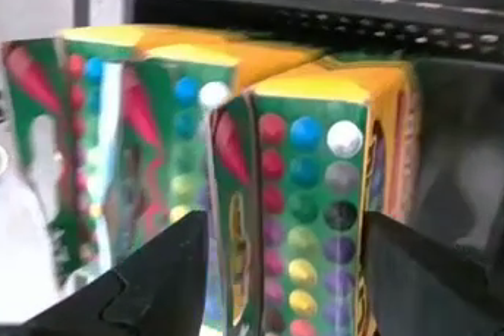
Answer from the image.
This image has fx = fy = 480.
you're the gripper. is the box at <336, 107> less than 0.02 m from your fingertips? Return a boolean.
False
